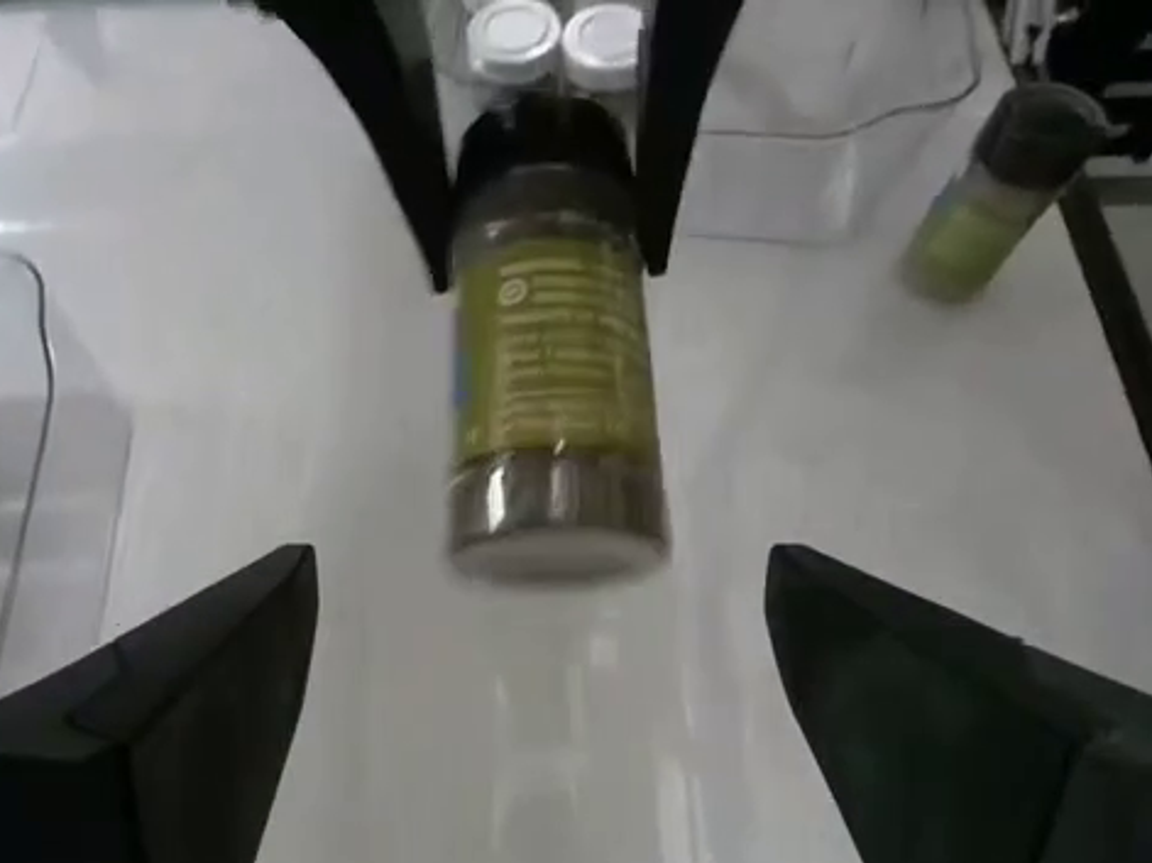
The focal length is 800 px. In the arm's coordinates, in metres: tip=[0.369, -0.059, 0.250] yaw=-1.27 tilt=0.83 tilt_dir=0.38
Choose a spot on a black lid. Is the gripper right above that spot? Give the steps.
Black lid: at (1045, 130)
Going straight down, the gripper lands at: (557, 771)
Error right in the image ~ 0.220 m
Error up in the image ~ 0.242 m
Image right, in the arm's axes = (cos(yaw), sin(yaw)) = (cos(-1.27), sin(-1.27)) = (0.296, -0.955)
Image up, in the arm's axes = (-sin(yaw), cos(yaw)) = (0.955, 0.296)
Move = error right * image right + error up * image up = 0.220 * (0.296, -0.955) + 0.242 * (0.955, 0.296) = (0.296, -0.138) m
Target = tip + move = (0.369, -0.059) + (0.296, -0.138) = (0.665, -0.197) m
Length of the move = sqrt(0.296**2 + (-0.138)**2) = 0.327 m
Lined up (within 0.02 m)? 0.327 >= 0.02, so no
